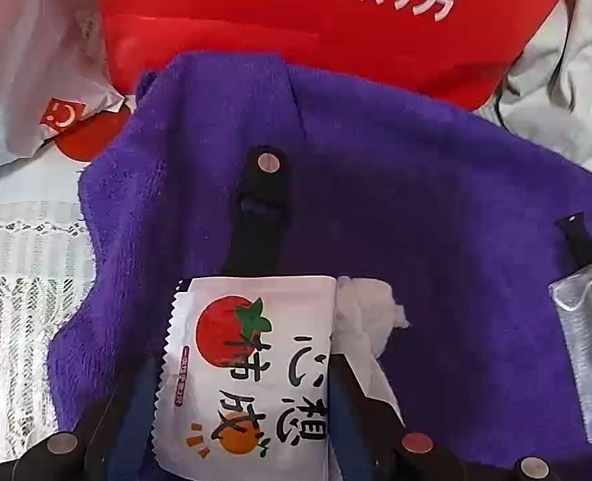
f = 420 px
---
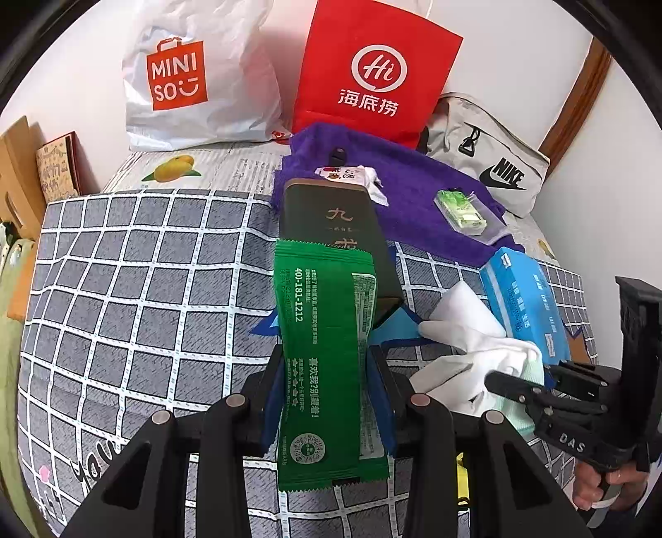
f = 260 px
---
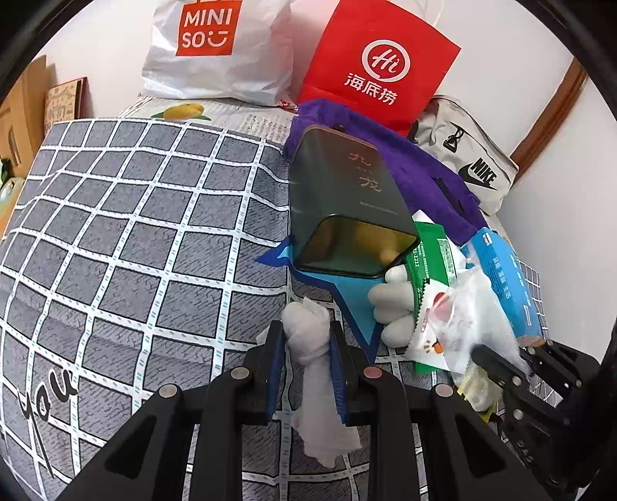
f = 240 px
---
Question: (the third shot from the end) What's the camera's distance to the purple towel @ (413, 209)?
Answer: 21 cm or so.

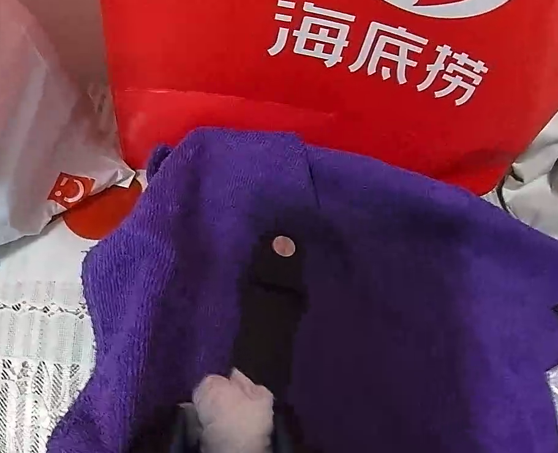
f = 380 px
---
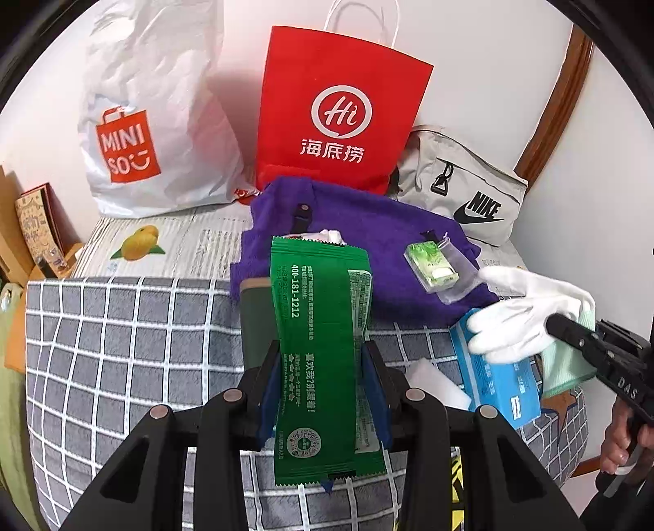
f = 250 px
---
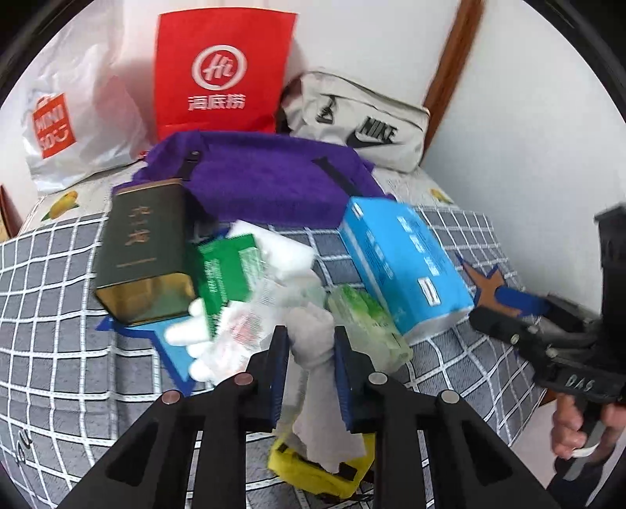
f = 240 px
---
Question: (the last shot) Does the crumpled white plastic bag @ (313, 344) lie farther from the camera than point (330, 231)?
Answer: nope

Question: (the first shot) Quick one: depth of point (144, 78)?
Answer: 19 cm.

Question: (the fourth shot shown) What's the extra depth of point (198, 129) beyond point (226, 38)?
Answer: Roughly 3 cm.

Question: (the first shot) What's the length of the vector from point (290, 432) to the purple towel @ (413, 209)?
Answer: Around 14 cm.

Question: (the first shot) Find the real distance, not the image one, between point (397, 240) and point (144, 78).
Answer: About 15 cm, straight-line.

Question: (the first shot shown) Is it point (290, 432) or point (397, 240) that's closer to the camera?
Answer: Point (290, 432) is closer to the camera.

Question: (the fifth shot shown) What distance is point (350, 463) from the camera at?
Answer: 10 cm from the camera.

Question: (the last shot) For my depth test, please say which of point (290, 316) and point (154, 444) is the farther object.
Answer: I think point (290, 316).

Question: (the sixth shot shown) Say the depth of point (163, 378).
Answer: Estimated at 15 cm.

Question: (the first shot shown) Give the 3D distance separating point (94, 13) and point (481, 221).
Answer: Straight line: 24 cm.

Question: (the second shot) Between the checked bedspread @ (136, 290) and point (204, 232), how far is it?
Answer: My estimate is 9 cm.

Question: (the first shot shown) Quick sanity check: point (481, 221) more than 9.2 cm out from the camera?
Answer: yep

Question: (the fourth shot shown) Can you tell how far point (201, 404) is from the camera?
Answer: It's about 10 cm away.

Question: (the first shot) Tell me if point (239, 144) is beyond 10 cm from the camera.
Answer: yep

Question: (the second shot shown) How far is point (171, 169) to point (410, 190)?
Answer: I'd say 35 cm.

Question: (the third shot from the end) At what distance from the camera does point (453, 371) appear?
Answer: Somewhere near 16 cm.

